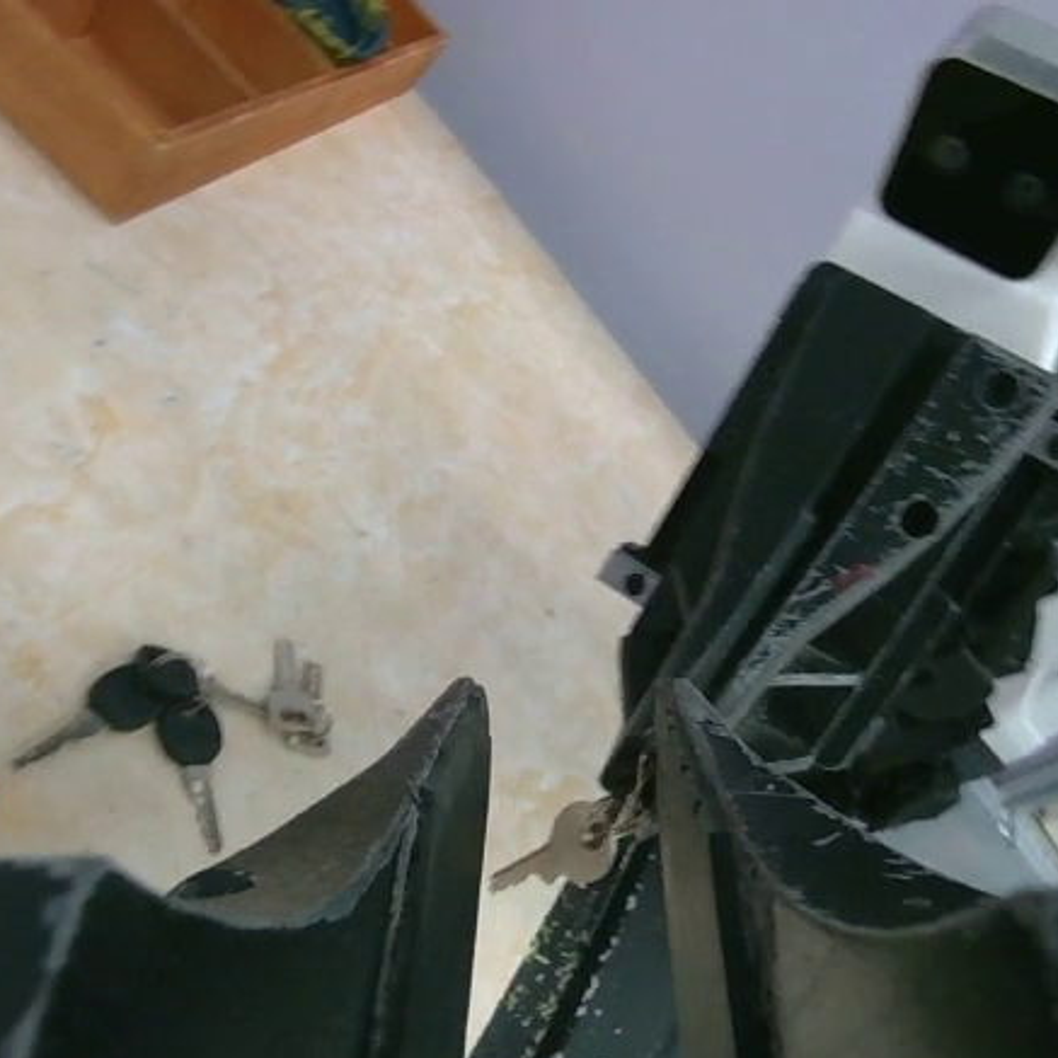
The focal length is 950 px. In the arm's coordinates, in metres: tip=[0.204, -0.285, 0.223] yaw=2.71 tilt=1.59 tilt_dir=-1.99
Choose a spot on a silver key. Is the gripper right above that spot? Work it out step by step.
Silver key: at (579, 853)
Where the gripper would land: (104, 1017)
Offset right in the picture ≈ 0.027 m
Offset up in the picture ≈ -0.006 m, after correcting for the viewing angle (in raw pixels, the point is above the landing spot)
Picture right, in the arm's axes = (cos(yaw), sin(yaw)) = (cos(2.71), sin(2.71)) = (-0.908, 0.418)
Picture up, in the arm's axes = (-sin(yaw), cos(yaw)) = (-0.418, -0.908)
Move = offset right × picture right + offset up × picture up = 0.027 × (-0.908, 0.418) + (-0.006) × (-0.418, -0.908) = (-0.022, 0.017) m
Goal = tip + move = (0.204, -0.285) + (-0.022, 0.017) = (0.182, -0.268) m
Length of the move = √((-0.022)² + 0.017²) = 0.028 m
Lined up (within 0.02 m)? 0.028 ≥ 0.02, so no
